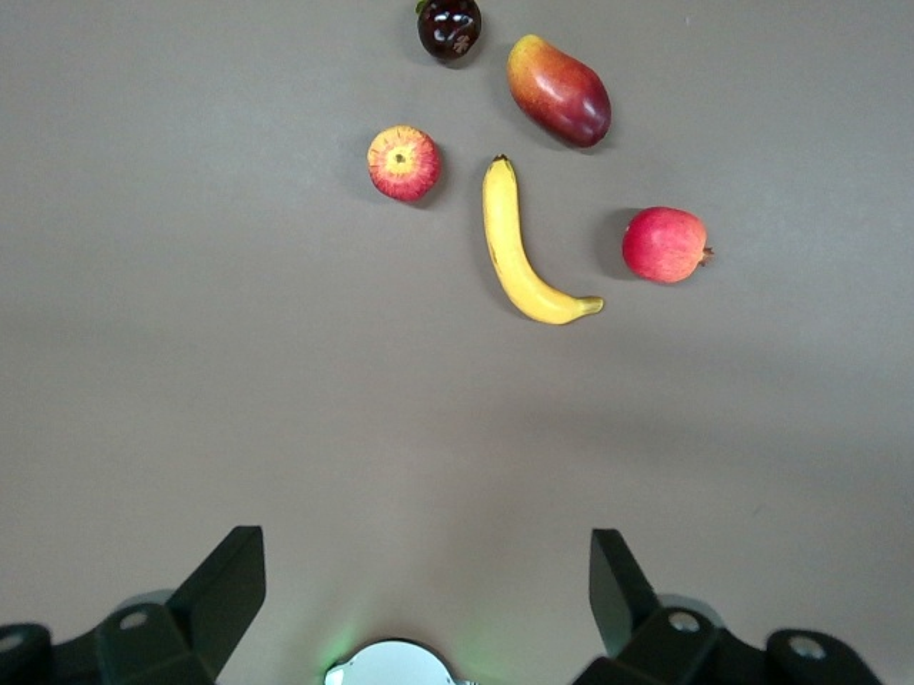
offset from gripper axis to the banana: 99 mm to the right, 70 mm up
sideways offset of the pinkish fruit at (404, 163) from fingertips: 44 mm to the left
Vertical direction from the gripper axis to the pinkish fruit at (404, 163) in wrist view: up
